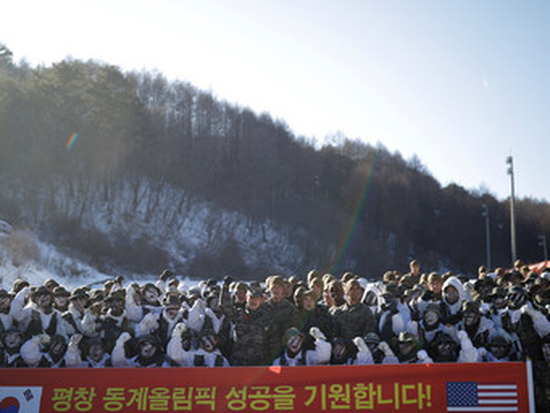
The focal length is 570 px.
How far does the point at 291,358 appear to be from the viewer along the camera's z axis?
7396 millimetres

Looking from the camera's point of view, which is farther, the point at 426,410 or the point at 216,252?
the point at 216,252

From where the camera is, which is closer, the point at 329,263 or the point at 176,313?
the point at 176,313

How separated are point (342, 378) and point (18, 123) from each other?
42194mm

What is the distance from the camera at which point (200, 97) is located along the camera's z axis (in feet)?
225

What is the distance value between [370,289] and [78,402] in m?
5.10

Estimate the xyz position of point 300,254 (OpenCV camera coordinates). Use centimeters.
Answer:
(244, 460, 5491)

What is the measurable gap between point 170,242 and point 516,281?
39.4 m

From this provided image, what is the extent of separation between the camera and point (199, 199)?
5526cm

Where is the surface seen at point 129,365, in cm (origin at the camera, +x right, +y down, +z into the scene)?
(-200, 219, 769)

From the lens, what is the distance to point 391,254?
67.5 meters

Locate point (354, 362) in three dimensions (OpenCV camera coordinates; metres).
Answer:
(1.01, 2.01, 7.34)

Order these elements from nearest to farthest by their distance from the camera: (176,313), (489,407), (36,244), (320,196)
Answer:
(489,407) → (176,313) → (36,244) → (320,196)

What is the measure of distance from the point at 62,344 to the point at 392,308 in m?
4.54

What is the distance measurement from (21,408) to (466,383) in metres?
5.37

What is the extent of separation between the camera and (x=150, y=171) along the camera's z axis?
5228 cm

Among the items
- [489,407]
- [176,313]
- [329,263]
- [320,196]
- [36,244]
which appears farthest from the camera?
[320,196]

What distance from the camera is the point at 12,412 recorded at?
270 inches

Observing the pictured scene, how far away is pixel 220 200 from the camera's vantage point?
186ft

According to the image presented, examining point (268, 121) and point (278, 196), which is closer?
point (278, 196)

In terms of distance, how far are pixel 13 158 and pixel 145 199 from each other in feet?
39.6

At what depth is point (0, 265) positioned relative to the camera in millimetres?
27390

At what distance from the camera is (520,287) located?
27.4ft
